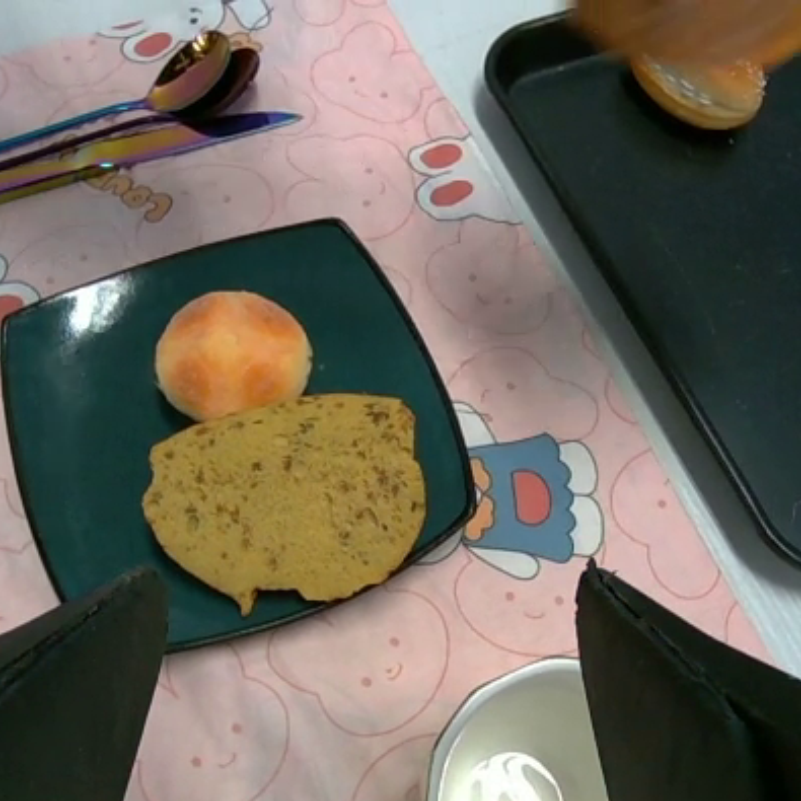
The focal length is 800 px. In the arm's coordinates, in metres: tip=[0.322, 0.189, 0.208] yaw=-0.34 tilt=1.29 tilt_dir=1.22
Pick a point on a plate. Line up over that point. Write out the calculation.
Plate: pixel (86, 406)
Spot straight below the gripper: (359, 720)
Gap right in the image ≈ -0.125 m
Gap up in the image ≈ 0.129 m
Image right, in the arm's axes = (cos(yaw), sin(yaw)) = (cos(-0.34), sin(-0.34)) = (0.943, -0.333)
Image up, in the arm's axes = (-sin(yaw), cos(yaw)) = (0.333, 0.943)
Move = gap right · image right + gap up · image up = -0.125 · (0.943, -0.333) + 0.129 · (0.333, 0.943) = (-0.075, 0.163) m
Goal = tip + move = (0.322, 0.189) + (-0.075, 0.163) = (0.247, 0.352) m
Distance to move = √((-0.075)² + 0.163²) = 0.179 m
Lined up already (within 0.02 m)? 0.179 ≥ 0.02, so no
